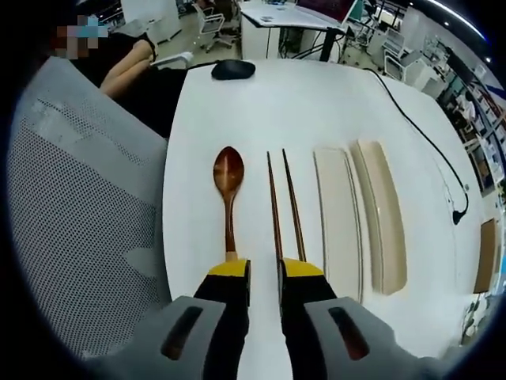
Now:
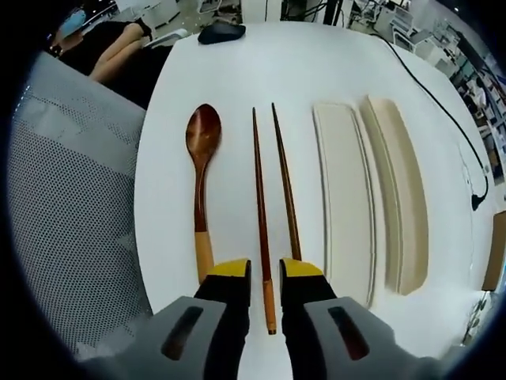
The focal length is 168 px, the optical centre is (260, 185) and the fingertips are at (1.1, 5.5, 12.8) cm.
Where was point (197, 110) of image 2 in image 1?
[222, 152]
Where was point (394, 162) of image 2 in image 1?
[377, 195]
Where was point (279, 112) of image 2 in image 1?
[288, 156]
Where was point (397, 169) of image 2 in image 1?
[379, 200]
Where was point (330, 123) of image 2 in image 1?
[327, 165]
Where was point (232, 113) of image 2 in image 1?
[250, 155]
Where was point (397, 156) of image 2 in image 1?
[379, 189]
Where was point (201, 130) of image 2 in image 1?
[227, 170]
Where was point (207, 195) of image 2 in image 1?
[234, 223]
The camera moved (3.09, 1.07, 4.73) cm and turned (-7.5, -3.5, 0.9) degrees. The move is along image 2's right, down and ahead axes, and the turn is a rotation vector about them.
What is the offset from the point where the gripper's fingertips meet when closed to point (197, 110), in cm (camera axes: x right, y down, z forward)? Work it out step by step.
Same point in image 1: (222, 152)
Lens distortion: too large to triangulate
Depth ≈ 15.7 cm
Right of the camera ≈ -6.8 cm
Down from the camera ≈ -8.0 cm
Offset = (right, down, depth) - fingertips = (-6.8, -8.0, 15.7) - (1.1, 5.5, 12.8) = (-7.9, -13.5, 2.9) cm
Between the fingers? no
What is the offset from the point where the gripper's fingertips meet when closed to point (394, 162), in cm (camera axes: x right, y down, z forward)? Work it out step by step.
Same point in image 1: (377, 195)
Lens distortion: too large to triangulate
Depth ≈ 14.1 cm
Right of the camera ≈ 14.9 cm
Down from the camera ≈ -2.5 cm
Offset = (right, down, depth) - fingertips = (14.9, -2.5, 14.1) - (1.1, 5.5, 12.8) = (13.8, -8.0, 1.3) cm
Between the fingers? no
